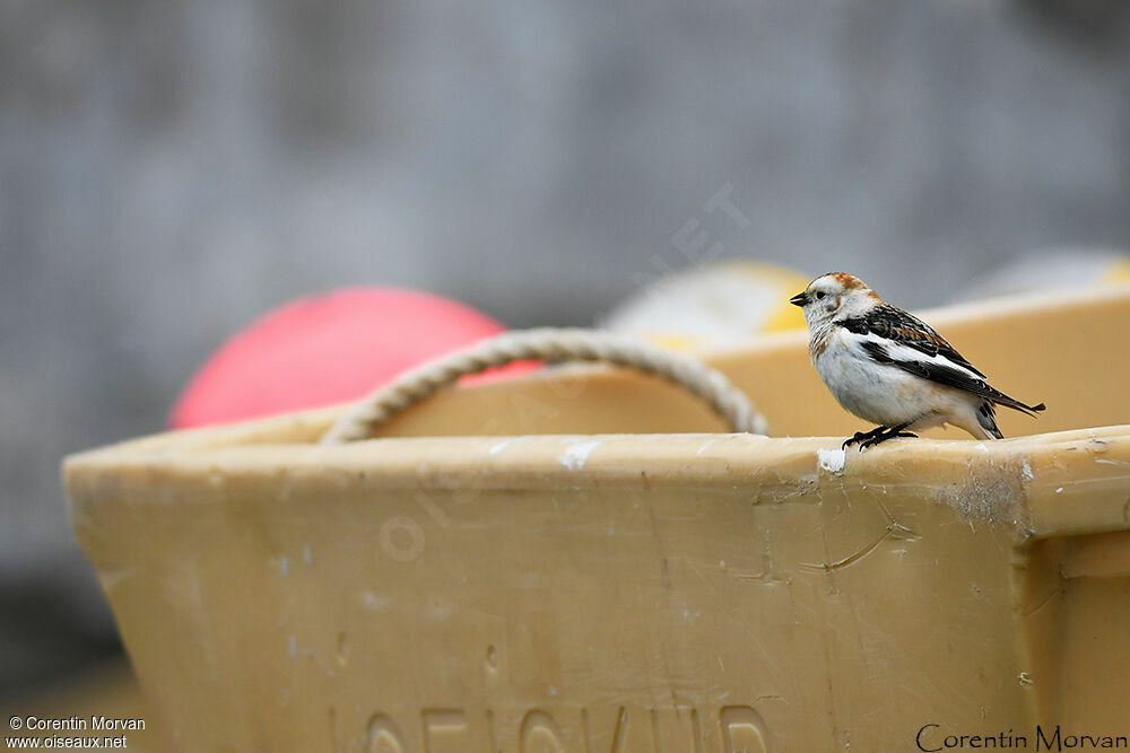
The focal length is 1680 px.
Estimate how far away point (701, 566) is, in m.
0.751
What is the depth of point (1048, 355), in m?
1.082
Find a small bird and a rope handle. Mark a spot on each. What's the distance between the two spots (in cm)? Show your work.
Small bird: at (893, 365), depth ≈ 77.3 cm
Rope handle: at (545, 351), depth ≈ 109.1 cm
Difference in the image plane ≈ 16.5 cm
Depth difference = 109.1 − 77.3 = 31.8 cm
Straight-line distance = √(difference in the image plane² + depth difference²) = √(16.5² + 31.8²) = 35.8 cm
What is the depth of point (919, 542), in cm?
69.7
